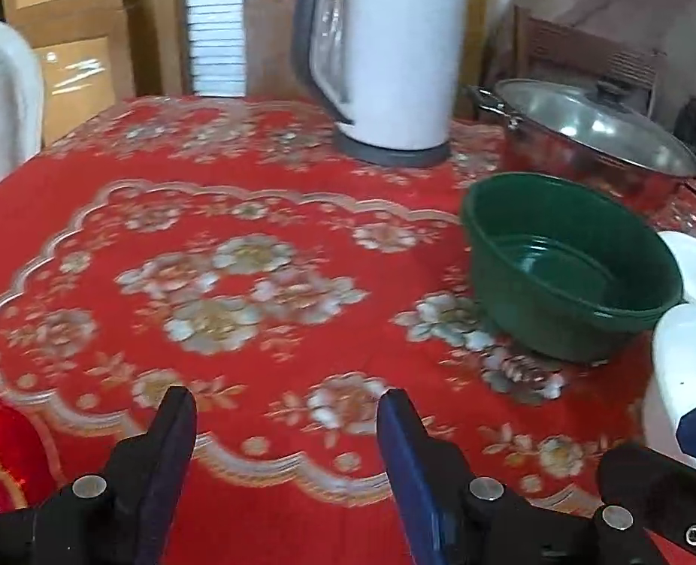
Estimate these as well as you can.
point (305, 140) camera depth: 51.9 cm
distance from camera to point (7, 154): 61.9 cm
depth separation point (661, 331) to point (140, 267): 10.3 cm
